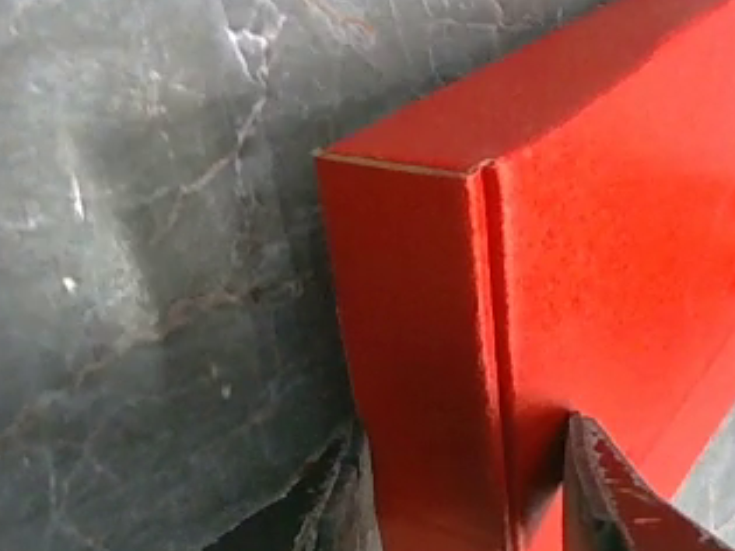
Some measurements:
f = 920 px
**Question:** Judging from the image, how far is the spot at pixel x=255, y=367 from the paper box at pixel x=631, y=234?
**Answer:** It's about 6.5 cm.

**Question:** Judging from the image, how far is the spot at pixel x=596, y=391 from the spot at pixel x=213, y=295?
**Answer:** It's about 6.5 cm.

**Question:** Judging from the image, how far is the spot at pixel x=278, y=405 from the spot at pixel x=652, y=68?
**Answer:** It's about 8.0 cm.

**Question:** Judging from the image, how far is the spot at pixel x=80, y=381 from the spot at pixel x=619, y=19?
**Answer:** It's about 11.6 cm.

**Question:** Say the depth of the paper box at pixel x=631, y=234.
**Answer:** I'd say 15.1 cm.

